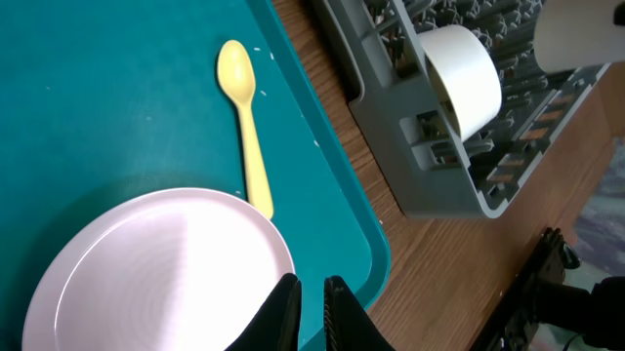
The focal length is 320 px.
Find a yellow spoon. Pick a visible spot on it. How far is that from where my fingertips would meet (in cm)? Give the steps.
Where the fingertips would meet: pixel (310, 288), depth ≈ 9.5 cm
Yellow spoon: pixel (235, 71), depth ≈ 27.2 cm
Ahead = object depth - fingertip depth = 27.2 - 9.5 = 17.7 cm
Right of the fingertips ≈ -6.6 cm
Down from the fingertips ≈ -12.4 cm
Total distance = √(ahead² + right² + down²) = √(17.7² + (-6.6)² + (-12.4)²) = 22.6 cm
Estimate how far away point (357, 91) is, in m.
0.34
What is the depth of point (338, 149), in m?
0.32
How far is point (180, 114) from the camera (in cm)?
25.9
